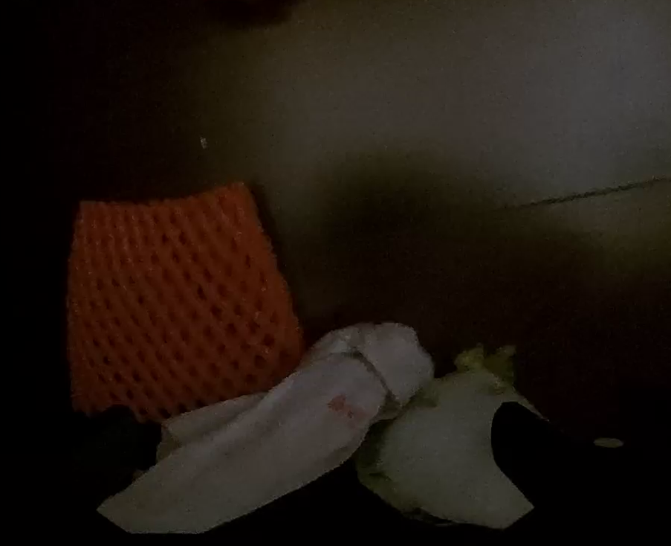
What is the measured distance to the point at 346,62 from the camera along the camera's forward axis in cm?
17.6

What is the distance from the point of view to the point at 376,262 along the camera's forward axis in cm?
18.8

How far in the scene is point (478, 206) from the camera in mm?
181

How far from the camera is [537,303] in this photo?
0.606ft

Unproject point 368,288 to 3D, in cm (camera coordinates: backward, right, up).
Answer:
(-18.9, 1.1, -0.5)

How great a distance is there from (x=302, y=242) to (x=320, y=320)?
1.10 inches

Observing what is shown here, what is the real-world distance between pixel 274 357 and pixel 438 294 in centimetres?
6.0

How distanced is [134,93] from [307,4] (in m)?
0.070

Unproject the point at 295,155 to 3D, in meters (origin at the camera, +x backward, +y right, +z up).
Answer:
(-0.183, -0.013, 0.040)

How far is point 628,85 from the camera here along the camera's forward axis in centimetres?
16.7

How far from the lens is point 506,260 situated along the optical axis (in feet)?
0.602

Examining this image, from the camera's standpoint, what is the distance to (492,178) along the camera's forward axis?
7.05 inches

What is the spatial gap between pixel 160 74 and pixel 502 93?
11.9 cm

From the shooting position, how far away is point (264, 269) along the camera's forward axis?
0.181 m

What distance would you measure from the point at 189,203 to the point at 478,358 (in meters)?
0.112

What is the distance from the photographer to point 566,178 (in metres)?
0.177

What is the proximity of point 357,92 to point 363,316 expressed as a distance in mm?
76

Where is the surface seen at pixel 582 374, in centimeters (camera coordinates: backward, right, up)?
(-18.7, 9.1, -3.7)
